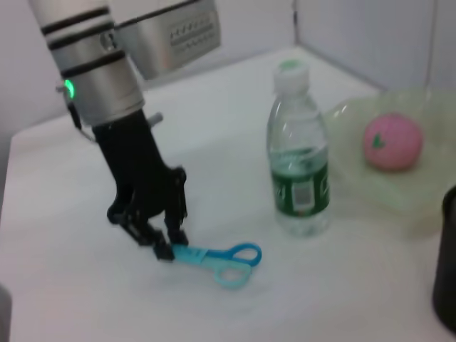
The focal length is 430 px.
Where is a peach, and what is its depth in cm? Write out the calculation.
Pixel: (392, 141)
Edge pixels: (393, 112), (393, 170)
Size in pixels = 170 - 112 = 58 px
True size ≈ 6.9 cm
Depth = focal length × true size / size in pixels = 430 × 6.9 / 58 = 51.2 cm
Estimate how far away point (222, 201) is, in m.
0.544
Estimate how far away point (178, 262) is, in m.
0.470
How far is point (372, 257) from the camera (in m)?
0.429
